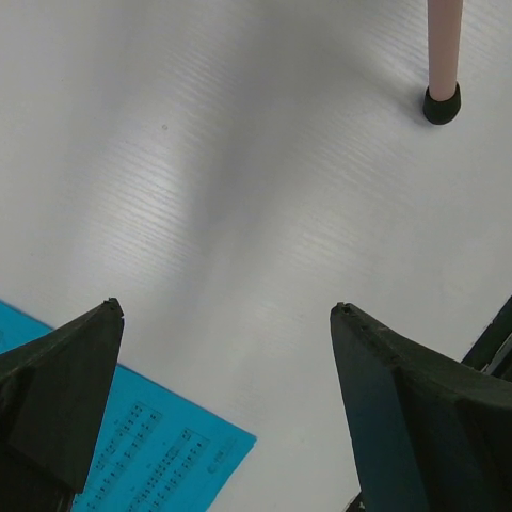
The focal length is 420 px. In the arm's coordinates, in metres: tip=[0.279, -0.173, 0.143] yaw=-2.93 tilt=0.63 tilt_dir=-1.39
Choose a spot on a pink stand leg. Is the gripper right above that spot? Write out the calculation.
Pink stand leg: at (443, 95)
Where the gripper would land: (232, 242)
Offset right in the picture ≈ 0.116 m
Offset up in the picture ≈ 0.087 m
Picture right, in the arm's axes = (cos(yaw), sin(yaw)) = (cos(-2.93), sin(-2.93)) = (-0.978, -0.210)
Picture up, in the arm's axes = (-sin(yaw), cos(yaw)) = (0.210, -0.978)
Move = offset right × picture right + offset up × picture up = 0.116 × (-0.978, -0.210) + 0.087 × (0.210, -0.978) = (-0.095, -0.109) m
New position = tip + move = (0.279, -0.173) + (-0.095, -0.109) = (0.184, -0.282) m
Distance to move = √((-0.095)² + (-0.109)²) = 0.145 m
Lined up (within 0.02 m)? 0.145 ≥ 0.02, so no
